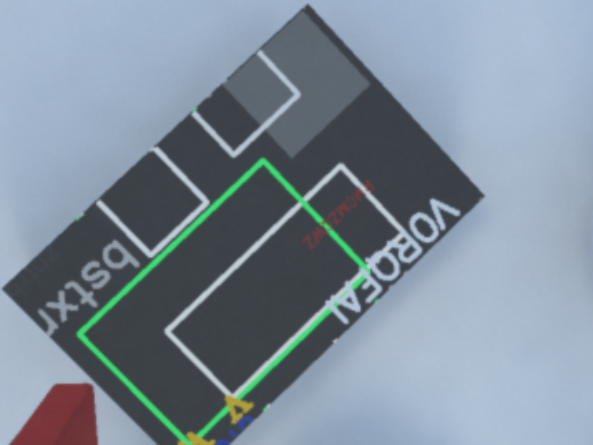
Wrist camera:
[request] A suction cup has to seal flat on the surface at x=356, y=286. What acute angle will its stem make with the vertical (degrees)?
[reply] 0
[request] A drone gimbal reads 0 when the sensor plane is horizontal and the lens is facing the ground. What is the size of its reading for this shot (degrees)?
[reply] 5
